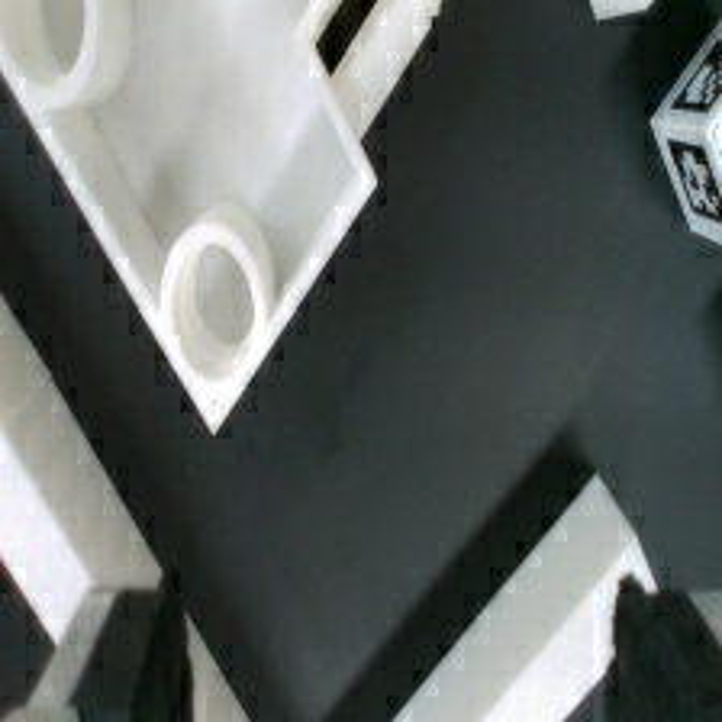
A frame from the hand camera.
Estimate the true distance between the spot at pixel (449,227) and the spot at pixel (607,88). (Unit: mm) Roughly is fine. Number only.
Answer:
62
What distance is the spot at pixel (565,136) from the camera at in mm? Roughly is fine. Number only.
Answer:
186
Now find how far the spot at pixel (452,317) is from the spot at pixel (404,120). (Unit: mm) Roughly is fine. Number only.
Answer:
46
